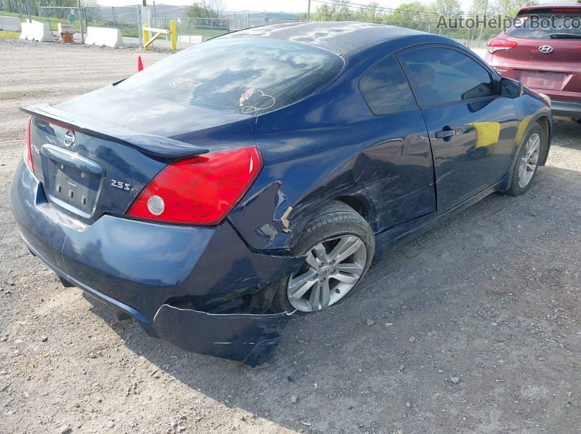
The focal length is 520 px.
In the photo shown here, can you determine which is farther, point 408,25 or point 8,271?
point 408,25

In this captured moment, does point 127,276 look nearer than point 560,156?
Yes

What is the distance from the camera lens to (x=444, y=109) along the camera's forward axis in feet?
11.8

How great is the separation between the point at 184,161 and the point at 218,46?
160cm

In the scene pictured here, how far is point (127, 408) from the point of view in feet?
8.05

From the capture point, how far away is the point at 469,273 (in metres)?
3.74

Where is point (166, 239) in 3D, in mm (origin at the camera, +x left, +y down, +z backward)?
(542, 100, -2261)

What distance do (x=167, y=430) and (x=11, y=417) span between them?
0.73 m

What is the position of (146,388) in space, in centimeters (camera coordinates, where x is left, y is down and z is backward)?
(72, 86, -258)

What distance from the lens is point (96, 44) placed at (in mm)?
26389

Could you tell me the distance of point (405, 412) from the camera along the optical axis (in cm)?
245

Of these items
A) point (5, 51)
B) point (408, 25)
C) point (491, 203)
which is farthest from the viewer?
point (408, 25)

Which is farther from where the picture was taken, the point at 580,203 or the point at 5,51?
the point at 5,51

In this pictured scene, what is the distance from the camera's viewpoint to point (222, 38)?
384 centimetres

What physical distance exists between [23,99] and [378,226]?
855 cm

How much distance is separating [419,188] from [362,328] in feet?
3.38

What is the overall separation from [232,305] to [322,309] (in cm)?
75

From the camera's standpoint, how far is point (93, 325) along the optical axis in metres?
3.02

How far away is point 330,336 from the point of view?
9.84ft

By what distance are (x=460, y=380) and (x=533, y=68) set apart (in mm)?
5617

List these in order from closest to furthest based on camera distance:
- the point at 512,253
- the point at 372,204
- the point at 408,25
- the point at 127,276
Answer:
the point at 127,276, the point at 372,204, the point at 512,253, the point at 408,25

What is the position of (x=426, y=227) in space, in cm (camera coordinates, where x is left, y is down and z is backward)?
(-99, 8, -372)

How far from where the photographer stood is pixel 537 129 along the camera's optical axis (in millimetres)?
5043
